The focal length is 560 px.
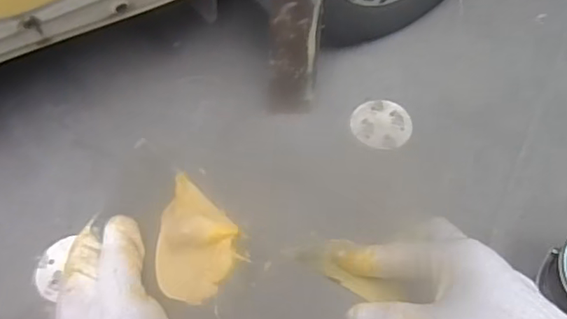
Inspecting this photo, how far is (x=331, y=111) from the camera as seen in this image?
3.818 ft

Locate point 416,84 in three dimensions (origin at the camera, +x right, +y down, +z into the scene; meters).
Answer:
(0.285, -0.162, 1.204)

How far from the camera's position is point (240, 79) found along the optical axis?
1.215m

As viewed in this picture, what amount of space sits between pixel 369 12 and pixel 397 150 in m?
0.318

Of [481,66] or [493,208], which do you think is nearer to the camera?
[493,208]

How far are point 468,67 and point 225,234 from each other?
1016 millimetres

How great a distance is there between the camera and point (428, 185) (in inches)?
40.83

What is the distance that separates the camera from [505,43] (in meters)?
1.294

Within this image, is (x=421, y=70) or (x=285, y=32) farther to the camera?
(x=421, y=70)

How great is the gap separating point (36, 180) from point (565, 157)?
3.379 ft

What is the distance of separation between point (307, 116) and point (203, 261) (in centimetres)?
83.1

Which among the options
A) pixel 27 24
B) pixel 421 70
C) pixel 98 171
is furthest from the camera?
pixel 421 70

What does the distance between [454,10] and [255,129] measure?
0.607 meters

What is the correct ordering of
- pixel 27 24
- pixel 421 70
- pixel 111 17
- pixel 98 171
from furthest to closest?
pixel 421 70 → pixel 98 171 → pixel 111 17 → pixel 27 24

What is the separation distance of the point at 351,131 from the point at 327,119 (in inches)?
2.19

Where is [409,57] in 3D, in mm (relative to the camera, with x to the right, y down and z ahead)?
(279, -226, 1247)

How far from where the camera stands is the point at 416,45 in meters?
1.264

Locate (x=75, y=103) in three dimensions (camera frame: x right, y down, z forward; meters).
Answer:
(-0.441, -0.120, 1.191)

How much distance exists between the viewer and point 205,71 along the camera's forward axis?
1232mm

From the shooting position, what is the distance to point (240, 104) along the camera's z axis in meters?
1.185

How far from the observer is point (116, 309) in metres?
0.336

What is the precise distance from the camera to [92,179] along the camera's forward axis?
1.102m

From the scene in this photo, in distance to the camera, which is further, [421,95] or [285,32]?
[421,95]
